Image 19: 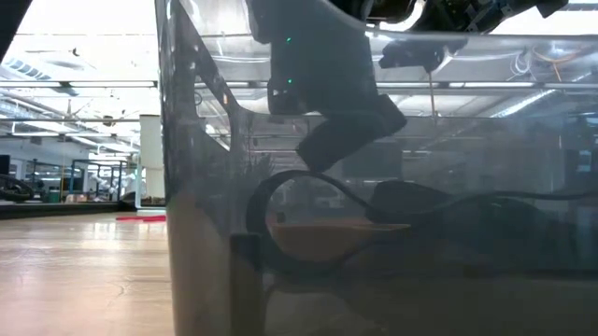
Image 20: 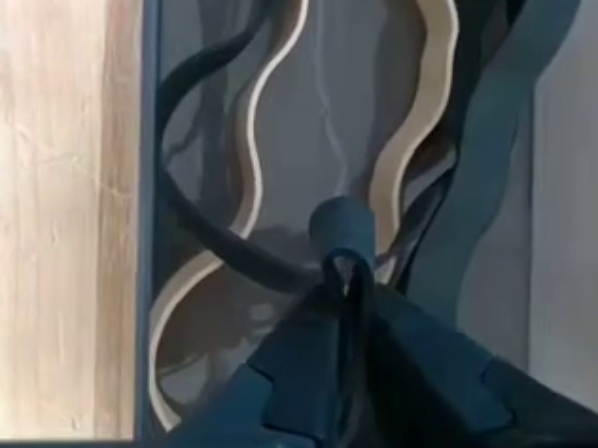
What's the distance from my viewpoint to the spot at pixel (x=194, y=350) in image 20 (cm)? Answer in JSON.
{"value_cm": 16.3}

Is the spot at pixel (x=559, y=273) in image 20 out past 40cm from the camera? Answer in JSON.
{"value": false}

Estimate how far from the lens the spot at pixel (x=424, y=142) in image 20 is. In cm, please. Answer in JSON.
{"value_cm": 16.8}

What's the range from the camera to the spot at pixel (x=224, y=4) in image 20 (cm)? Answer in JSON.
{"value_cm": 15.9}

